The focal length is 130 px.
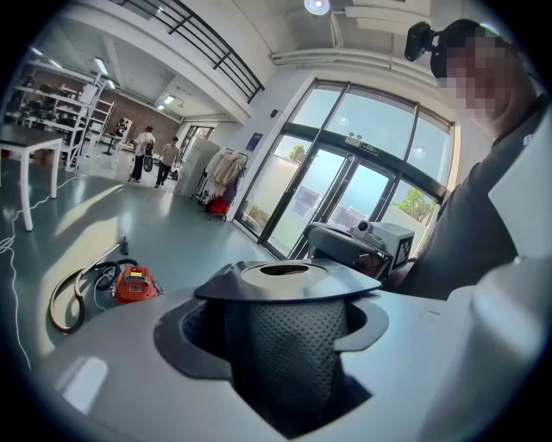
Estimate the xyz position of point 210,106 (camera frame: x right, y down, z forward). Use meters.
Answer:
(-2.083, -3.586, 3.085)

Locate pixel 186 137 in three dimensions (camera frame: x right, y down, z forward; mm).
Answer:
(-4474, -4125, 5149)

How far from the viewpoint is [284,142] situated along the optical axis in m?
2.78

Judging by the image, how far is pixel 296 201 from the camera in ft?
8.29

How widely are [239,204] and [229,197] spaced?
485 millimetres

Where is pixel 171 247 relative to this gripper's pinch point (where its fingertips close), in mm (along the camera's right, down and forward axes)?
(-1262, 280, 1189)

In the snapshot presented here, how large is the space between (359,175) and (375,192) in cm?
41.4

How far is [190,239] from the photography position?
5.447 ft

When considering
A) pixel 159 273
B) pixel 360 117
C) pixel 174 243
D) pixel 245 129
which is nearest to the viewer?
pixel 159 273

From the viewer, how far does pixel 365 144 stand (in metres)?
1.88

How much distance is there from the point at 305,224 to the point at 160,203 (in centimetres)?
279.0

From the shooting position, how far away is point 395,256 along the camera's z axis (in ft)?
0.49

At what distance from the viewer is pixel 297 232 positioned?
2.47m

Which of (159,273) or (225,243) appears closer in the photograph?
(159,273)

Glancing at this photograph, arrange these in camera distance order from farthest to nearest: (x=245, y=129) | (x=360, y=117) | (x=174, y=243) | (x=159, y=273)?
(x=245, y=129) > (x=360, y=117) > (x=174, y=243) > (x=159, y=273)

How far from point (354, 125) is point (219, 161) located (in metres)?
2.95

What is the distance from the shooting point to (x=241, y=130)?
299.1cm

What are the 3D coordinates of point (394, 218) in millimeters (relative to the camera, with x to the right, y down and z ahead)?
(1927, -13, 1681)

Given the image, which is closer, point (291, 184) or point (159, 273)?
point (159, 273)

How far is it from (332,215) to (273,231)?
1209 millimetres

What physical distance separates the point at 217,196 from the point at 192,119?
5159 millimetres

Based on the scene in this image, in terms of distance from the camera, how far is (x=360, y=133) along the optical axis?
194.4 cm

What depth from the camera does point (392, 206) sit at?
171.1cm

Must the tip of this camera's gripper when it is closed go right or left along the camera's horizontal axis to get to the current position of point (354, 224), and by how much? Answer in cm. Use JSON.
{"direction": "right", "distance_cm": 133.1}

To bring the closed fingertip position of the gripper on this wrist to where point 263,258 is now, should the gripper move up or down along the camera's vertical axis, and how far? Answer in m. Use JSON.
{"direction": "down", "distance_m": 0.662}

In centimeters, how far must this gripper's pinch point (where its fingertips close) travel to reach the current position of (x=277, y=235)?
256.9

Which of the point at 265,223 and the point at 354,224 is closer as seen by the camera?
the point at 354,224
